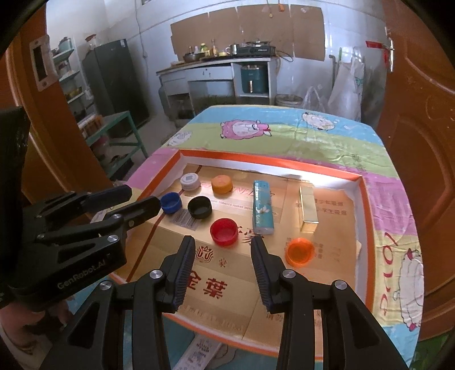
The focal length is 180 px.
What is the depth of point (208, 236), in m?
0.198
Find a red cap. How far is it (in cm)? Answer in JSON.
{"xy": [223, 230], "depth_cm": 19.7}
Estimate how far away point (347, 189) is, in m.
0.209
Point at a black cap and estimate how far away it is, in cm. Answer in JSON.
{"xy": [199, 206], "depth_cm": 22.0}
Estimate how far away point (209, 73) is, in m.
1.339
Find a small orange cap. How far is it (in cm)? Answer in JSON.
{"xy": [299, 252], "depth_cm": 16.2}
